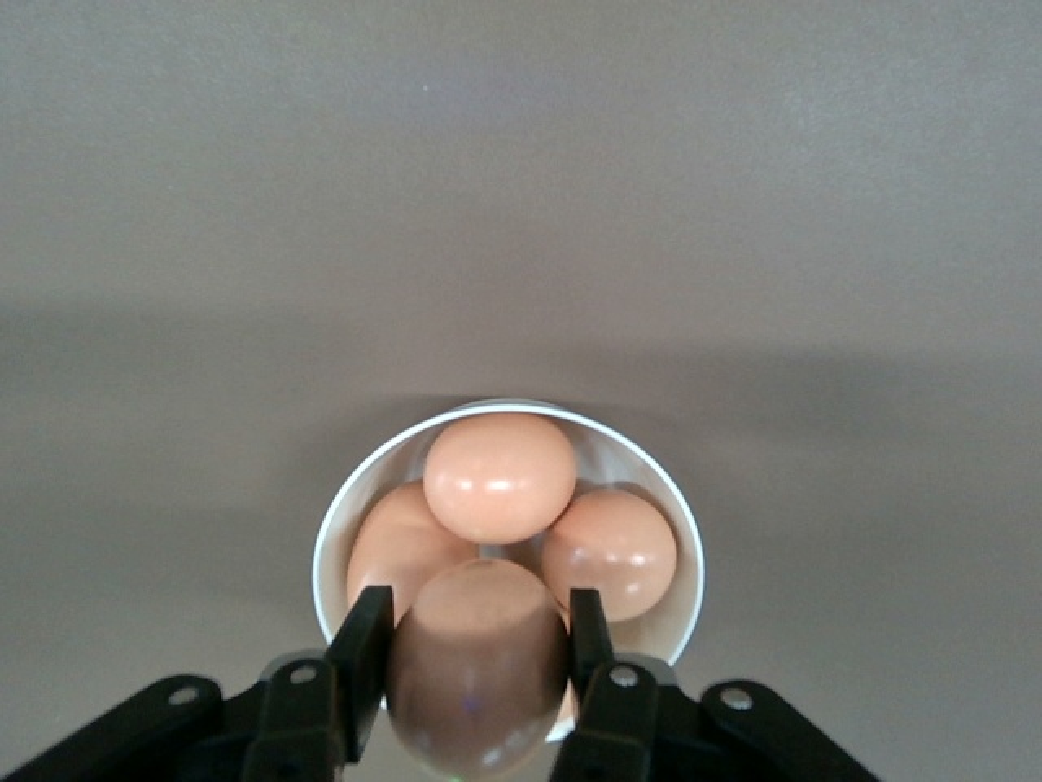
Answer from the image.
Would the top egg at [500, 468] go between two walls 100mm apart? (yes/no) yes
The white bowl is how far from the camera in mm? No need to be exact. Number only. 211
